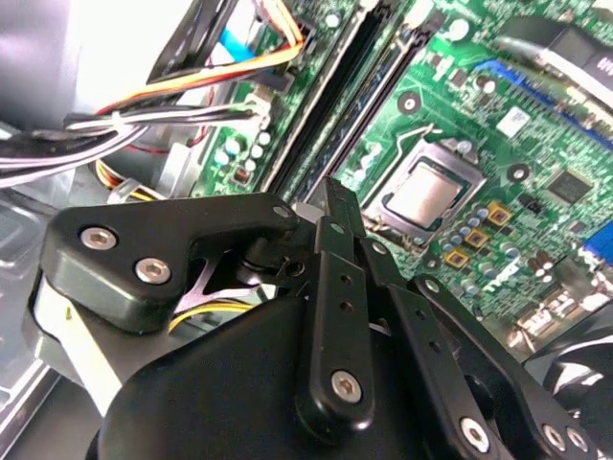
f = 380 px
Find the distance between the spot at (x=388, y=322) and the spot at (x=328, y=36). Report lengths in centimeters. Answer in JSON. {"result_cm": 14.1}
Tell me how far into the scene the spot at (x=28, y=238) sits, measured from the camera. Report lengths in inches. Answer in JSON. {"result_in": 6.7}
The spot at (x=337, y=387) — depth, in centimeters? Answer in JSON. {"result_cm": 6.3}
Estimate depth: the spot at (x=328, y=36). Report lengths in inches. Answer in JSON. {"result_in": 7.0}
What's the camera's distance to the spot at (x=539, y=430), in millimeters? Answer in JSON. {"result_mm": 79}
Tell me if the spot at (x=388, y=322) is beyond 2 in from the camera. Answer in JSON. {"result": true}
